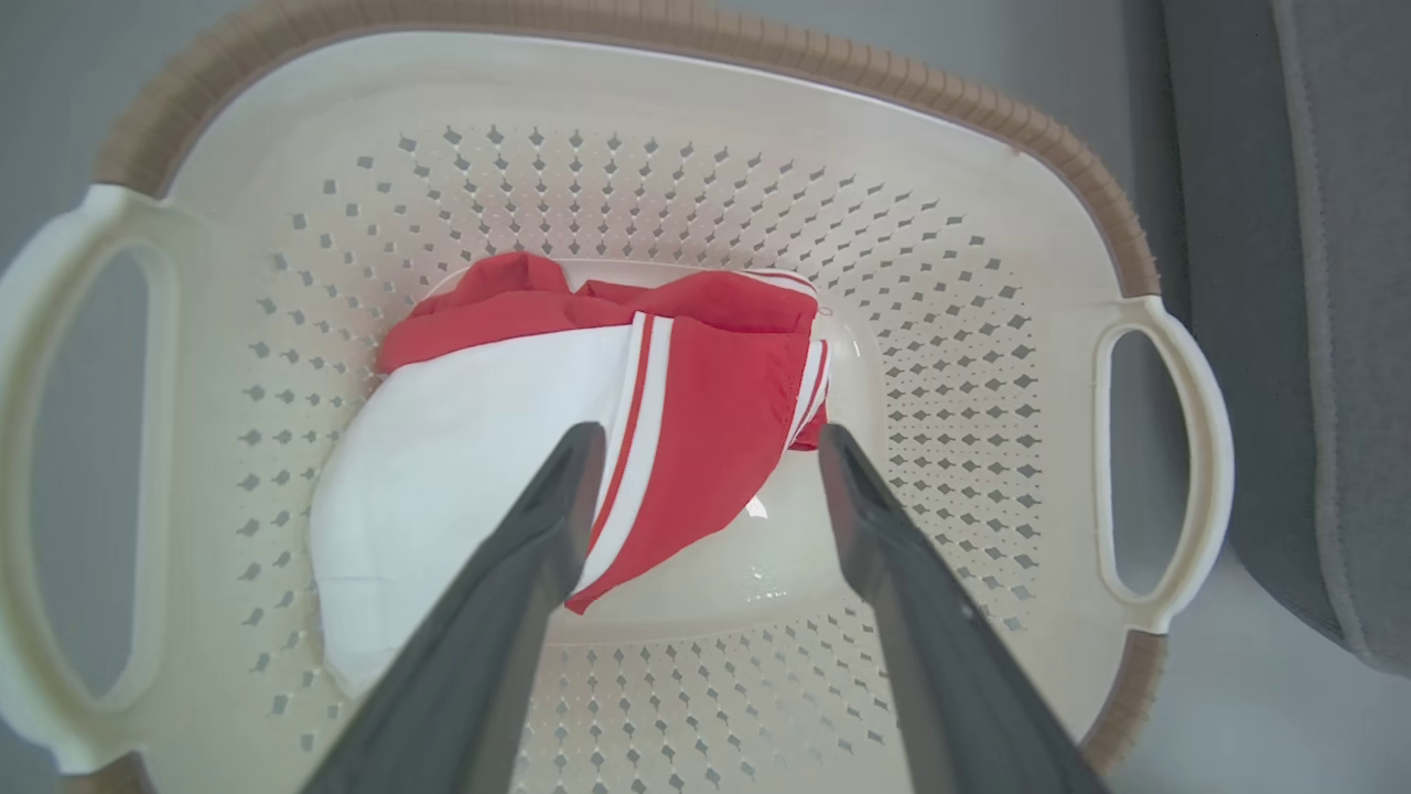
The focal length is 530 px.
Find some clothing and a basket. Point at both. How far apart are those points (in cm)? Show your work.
Clothing: at (684, 362), depth ≈ 20.5 cm
Basket: at (369, 141), depth ≈ 15.0 cm
Difference in the image plane ≈ 10.7 cm
Depth difference = 20.5 - 15.0 = 5.5 cm
Distance = √(difference in the image plane² + depth difference²) = √(10.7² + 5.5²) = 12.0 cm
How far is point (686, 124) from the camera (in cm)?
17.2
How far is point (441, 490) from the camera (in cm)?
18.9
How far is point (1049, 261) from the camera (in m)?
0.197
